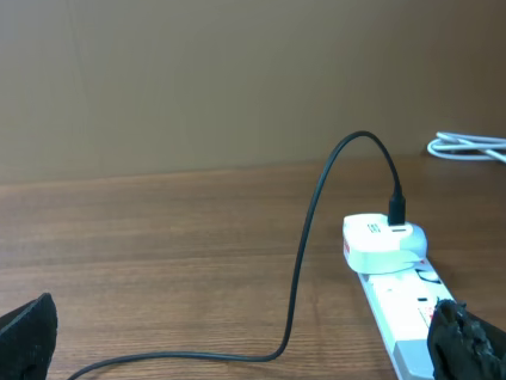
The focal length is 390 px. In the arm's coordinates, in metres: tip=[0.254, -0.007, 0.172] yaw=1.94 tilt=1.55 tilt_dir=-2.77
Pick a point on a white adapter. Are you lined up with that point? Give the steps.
White adapter: at (383, 249)
Where the gripper would land if lowered straight down: below the picture
Gap right in the picture ≈ 0.110 m
Gap up in the picture ≈ 0.200 m
Picture right, in the arm's axes = (cos(yaw), sin(yaw)) = (cos(1.94), sin(1.94)) = (-0.361, 0.933)
Picture up, in the arm's axes = (-sin(yaw), cos(yaw)) = (-0.933, -0.361)
Move = gap right × picture right + gap up × picture up = 0.110 × (-0.361, 0.933) + 0.200 × (-0.933, -0.361) = (-0.226, 0.030) m
New position = tip + move = (0.254, -0.007) + (-0.226, 0.030) = (0.028, 0.023) m
Distance to move = √((-0.226)² + 0.030²) = 0.228 m
Lined up (within 0.02 m)? 0.228 ≥ 0.02, so no
